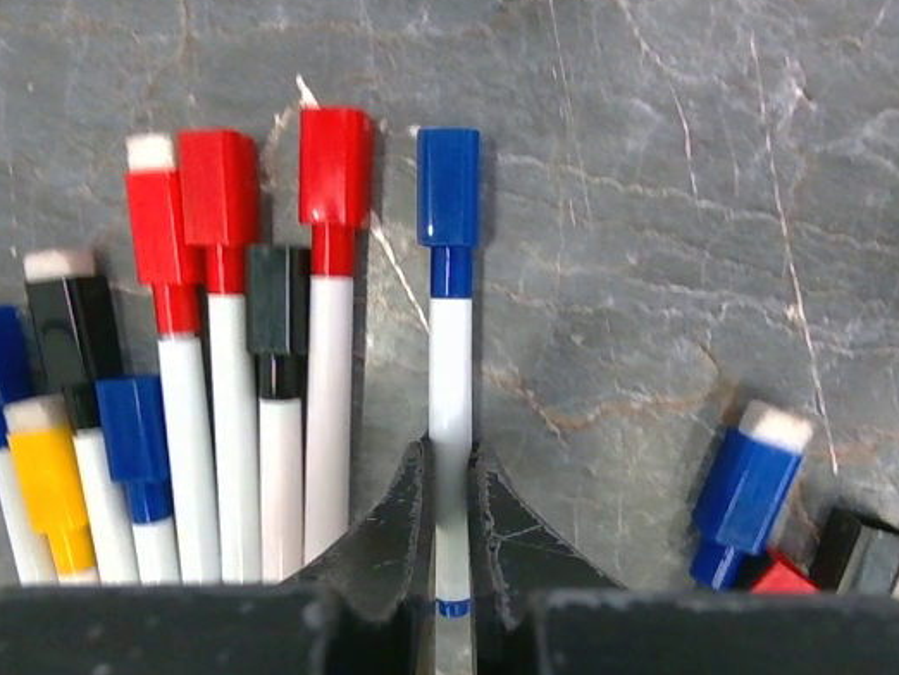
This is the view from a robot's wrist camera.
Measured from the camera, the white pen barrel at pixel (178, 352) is 147 millimeters away.
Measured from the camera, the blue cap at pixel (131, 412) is 147 millimeters away.
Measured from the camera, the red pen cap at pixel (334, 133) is 133 millimeters away.
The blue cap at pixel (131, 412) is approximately 13 millimeters in width.
